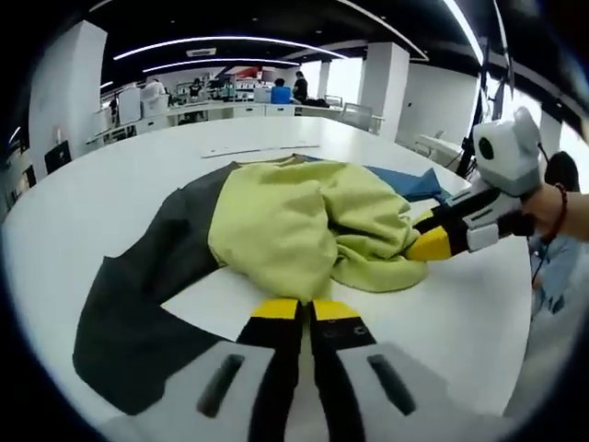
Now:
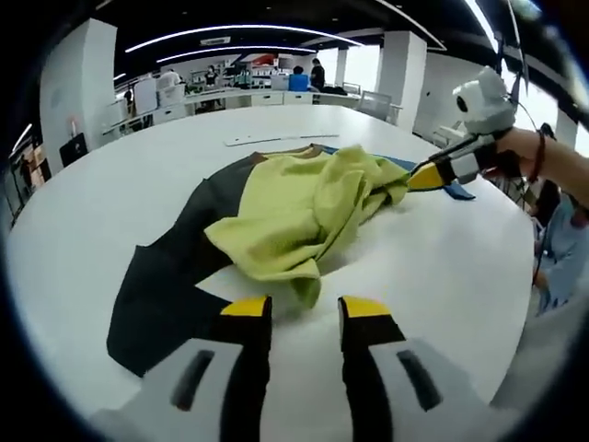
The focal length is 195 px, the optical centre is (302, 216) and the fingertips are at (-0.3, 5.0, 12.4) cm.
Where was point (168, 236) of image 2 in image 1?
[136, 247]
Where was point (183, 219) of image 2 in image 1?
[152, 229]
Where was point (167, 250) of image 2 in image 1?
[132, 263]
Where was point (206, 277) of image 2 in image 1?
[174, 295]
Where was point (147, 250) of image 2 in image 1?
[114, 261]
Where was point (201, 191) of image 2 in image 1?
[173, 200]
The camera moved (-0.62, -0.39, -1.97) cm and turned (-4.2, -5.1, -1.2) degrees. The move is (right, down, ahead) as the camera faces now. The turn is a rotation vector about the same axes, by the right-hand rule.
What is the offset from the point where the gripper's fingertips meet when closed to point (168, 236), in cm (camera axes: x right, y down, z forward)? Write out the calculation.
Same point in image 1: (136, 247)
Lens distortion: too large to triangulate
Estimated depth ~ 16.3 cm
Right of the camera ~ -13.7 cm
Down from the camera ~ 2.0 cm
Offset = (right, down, depth) - fingertips = (-13.7, 2.0, 16.3) - (-0.3, 5.0, 12.4) = (-13.4, -3.0, 3.9) cm
If I closed now, would that point be between the fingertips? no
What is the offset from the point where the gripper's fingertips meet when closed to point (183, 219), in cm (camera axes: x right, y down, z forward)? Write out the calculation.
Same point in image 1: (152, 229)
Lens distortion: too large to triangulate
Estimated depth ~ 18.4 cm
Right of the camera ~ -13.1 cm
Down from the camera ~ 0.3 cm
Offset = (right, down, depth) - fingertips = (-13.1, 0.3, 18.4) - (-0.3, 5.0, 12.4) = (-12.8, -4.7, 6.0) cm
If I closed now, would that point be between the fingertips? no
